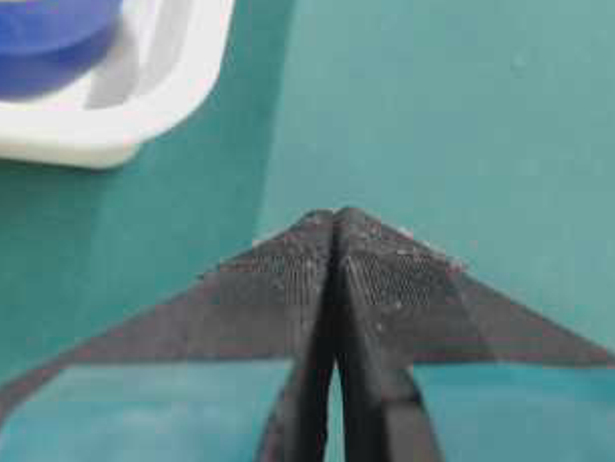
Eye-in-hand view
What's the distance from my viewpoint to the surface at [180, 345]?
[A] 18.3 inches
[B] 3.8 inches
[C] 1.7 inches
[D] 8.4 inches
B
Need to know the nearer one: the surface at [198, 317] or the surface at [204, 460].
[A] the surface at [204, 460]
[B] the surface at [198, 317]
A
Find the depth of the surface at [287, 190].
[A] 1.2 inches
[B] 4.8 inches
[C] 9.7 inches
[D] 2.4 inches
C
How far into the scene is the surface at [384, 176], counting from the camera?
[A] 45.0 inches
[B] 96.1 inches
[C] 21.1 inches
[D] 9.9 inches
D
